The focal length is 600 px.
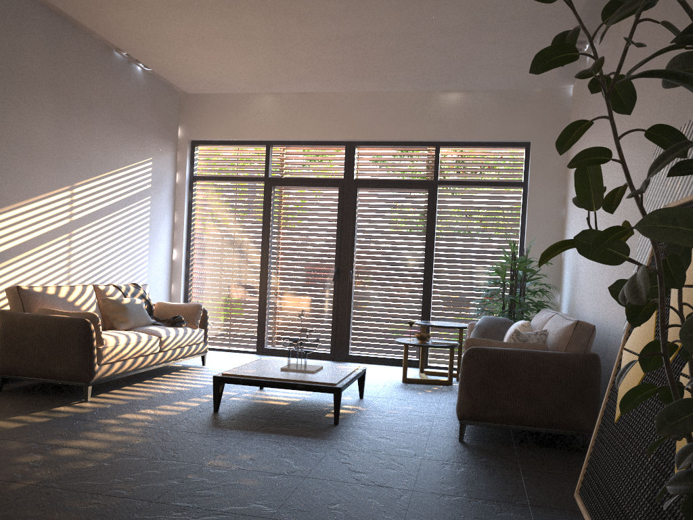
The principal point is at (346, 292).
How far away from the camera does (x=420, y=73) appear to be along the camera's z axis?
262 inches

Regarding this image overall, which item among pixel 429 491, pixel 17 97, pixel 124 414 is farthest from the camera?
pixel 17 97

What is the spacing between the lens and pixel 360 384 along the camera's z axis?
560 cm

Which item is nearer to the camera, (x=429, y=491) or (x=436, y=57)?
(x=429, y=491)

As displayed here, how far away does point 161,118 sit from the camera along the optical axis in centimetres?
783

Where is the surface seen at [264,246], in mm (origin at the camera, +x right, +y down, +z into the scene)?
(-1111, -638, 8166)

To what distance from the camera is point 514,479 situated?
351cm

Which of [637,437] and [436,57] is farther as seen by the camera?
[436,57]

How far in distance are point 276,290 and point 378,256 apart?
1.49 metres

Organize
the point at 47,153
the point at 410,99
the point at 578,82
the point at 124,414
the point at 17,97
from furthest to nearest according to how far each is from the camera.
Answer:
the point at 410,99 → the point at 578,82 → the point at 47,153 → the point at 17,97 → the point at 124,414

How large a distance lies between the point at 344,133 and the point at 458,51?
2.21 m

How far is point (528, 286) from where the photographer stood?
7360 mm

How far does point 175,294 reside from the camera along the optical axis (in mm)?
8340

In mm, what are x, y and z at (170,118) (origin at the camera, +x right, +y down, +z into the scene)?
(-2368, -2347, 8048)

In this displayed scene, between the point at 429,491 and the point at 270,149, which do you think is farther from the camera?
the point at 270,149

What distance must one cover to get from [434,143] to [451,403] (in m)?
3.61

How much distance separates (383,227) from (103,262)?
3458 mm

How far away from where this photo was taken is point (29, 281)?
5.67 meters

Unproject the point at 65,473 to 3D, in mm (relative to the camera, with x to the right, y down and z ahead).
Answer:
(-1509, 971, 3223)

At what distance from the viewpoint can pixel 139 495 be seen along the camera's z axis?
2974mm

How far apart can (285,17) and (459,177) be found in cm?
320

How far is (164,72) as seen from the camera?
705 cm

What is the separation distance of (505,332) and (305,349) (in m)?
2.03
